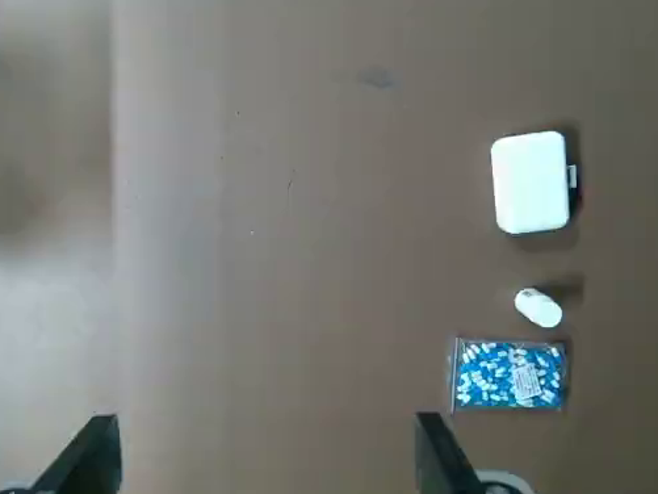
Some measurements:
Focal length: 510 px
sensor-to-pixel 32,247 distance - 60.2 cm
pixel 196,422 depth - 64.3 cm
spatial distance pixel 300,474 to pixel 644,428 - 43.7 cm
pixel 101,250 depth from viewpoint - 60.4 cm
